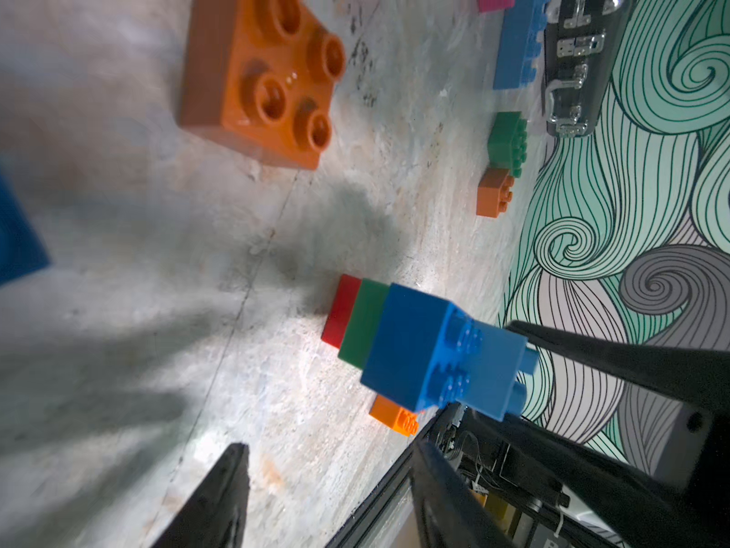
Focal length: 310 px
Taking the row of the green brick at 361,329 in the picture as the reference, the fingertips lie below it.
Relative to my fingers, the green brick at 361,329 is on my right.
